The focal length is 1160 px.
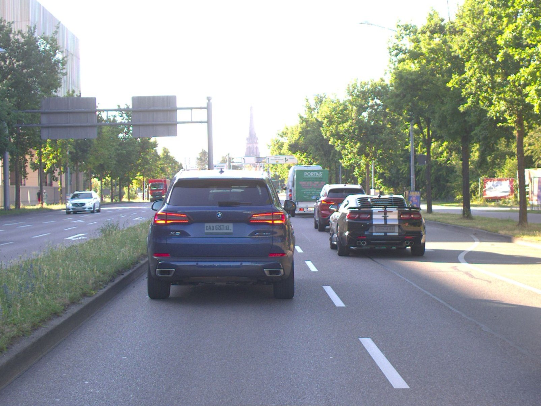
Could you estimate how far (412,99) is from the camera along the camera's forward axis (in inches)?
1897

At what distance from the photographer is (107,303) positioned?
14.3 meters

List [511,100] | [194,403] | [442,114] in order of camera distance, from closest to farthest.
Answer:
1. [194,403]
2. [511,100]
3. [442,114]

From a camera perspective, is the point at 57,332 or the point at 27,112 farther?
the point at 27,112

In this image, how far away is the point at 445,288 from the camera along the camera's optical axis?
1761cm

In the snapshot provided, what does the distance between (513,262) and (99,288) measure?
36.6ft

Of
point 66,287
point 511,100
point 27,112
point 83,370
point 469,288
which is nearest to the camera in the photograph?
point 83,370

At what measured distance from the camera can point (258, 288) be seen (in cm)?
1473

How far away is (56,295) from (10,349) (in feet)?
14.0

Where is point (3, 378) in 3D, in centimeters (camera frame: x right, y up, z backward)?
(-198, -130, -862)

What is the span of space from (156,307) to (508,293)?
5236 millimetres

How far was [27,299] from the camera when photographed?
12.6 metres

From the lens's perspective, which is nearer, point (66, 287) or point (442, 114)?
point (66, 287)

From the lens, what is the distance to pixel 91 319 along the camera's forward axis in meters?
12.9

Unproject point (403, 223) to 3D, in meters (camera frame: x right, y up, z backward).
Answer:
(2.74, -0.41, -23.86)

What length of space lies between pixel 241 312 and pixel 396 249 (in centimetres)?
1070

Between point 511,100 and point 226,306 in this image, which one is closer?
point 226,306

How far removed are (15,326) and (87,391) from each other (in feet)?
7.96

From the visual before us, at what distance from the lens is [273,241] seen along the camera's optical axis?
14.4 meters

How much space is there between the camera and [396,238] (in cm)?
2392

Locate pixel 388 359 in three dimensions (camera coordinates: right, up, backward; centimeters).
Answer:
(106, -139, -1042)

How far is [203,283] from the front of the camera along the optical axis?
14399 millimetres

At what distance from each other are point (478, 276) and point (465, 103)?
2670cm
